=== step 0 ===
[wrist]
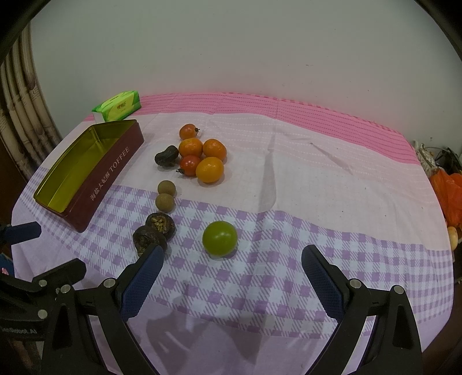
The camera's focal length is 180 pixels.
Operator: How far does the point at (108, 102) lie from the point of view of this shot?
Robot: About 0.376 metres.
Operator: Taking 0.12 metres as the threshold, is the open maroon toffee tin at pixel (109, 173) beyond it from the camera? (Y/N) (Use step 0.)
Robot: Y
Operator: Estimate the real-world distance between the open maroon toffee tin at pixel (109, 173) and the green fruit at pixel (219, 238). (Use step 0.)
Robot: 0.224 metres
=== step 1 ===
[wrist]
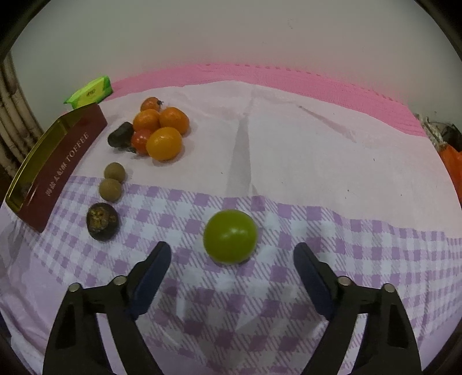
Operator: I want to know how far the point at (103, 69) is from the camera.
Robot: About 0.378 metres from the camera.
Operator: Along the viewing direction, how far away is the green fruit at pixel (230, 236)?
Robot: 0.106 metres, roughly.
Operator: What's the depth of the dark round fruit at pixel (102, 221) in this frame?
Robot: It's roughly 0.128 metres from the lens.
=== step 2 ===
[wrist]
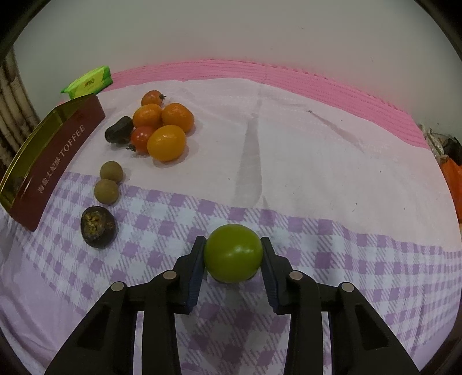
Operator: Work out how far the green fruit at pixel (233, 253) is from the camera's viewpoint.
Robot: 0.094 metres, roughly.
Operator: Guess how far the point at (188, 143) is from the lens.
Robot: It's about 0.186 metres away.
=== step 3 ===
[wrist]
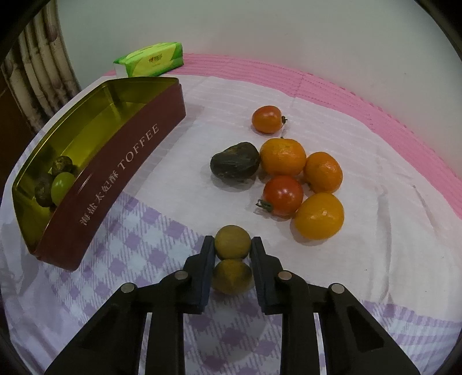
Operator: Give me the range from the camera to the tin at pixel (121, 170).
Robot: About 0.142 metres from the camera.
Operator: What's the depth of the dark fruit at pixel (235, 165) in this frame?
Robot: Depth: 0.132 metres.
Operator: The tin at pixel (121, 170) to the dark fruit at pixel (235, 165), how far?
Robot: I get 0.104 metres.
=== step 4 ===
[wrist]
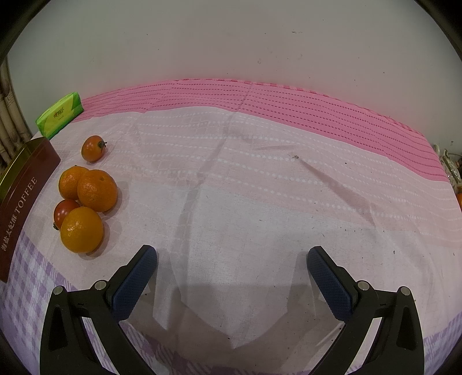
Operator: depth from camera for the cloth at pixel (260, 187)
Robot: It's 0.141 metres away.
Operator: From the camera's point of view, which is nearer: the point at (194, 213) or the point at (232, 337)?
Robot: The point at (232, 337) sits closer.
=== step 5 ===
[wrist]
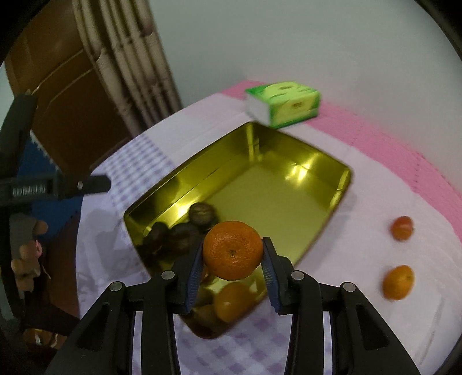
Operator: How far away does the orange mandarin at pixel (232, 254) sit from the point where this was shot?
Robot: Estimated at 0.100 metres.
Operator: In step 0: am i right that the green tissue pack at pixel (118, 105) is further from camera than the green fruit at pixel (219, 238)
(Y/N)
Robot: Y
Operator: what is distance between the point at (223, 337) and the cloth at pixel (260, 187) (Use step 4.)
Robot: About 0.111 metres apart.
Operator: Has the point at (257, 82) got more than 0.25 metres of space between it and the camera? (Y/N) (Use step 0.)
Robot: Y
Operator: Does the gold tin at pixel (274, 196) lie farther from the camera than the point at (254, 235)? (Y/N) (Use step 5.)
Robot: Y
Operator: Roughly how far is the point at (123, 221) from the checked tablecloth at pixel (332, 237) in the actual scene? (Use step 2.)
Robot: Best guess: 0.182 metres.
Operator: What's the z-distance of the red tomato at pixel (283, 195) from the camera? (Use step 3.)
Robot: Close to 0.124 metres.
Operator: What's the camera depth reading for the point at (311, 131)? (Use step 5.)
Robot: That's 0.308 metres.
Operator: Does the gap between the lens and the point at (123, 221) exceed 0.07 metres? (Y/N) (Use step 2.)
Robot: Y
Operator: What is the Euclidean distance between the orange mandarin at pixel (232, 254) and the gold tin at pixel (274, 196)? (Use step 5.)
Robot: About 0.144 metres, straight-line.
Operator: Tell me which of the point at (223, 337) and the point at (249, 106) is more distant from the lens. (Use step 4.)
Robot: The point at (249, 106) sits farther back.
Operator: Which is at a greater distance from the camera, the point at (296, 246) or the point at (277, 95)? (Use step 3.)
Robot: That's the point at (277, 95).
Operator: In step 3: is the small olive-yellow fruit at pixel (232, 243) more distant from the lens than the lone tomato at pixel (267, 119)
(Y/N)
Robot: N
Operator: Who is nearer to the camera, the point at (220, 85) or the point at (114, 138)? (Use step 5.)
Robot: The point at (220, 85) is the nearer one.
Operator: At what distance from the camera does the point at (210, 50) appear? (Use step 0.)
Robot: 0.379 metres from the camera.
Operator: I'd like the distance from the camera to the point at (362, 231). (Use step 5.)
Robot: Close to 0.176 metres.
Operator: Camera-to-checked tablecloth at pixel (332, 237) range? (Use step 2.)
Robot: The depth is 0.131 metres.
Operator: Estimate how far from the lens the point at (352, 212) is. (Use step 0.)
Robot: Close to 0.217 metres.
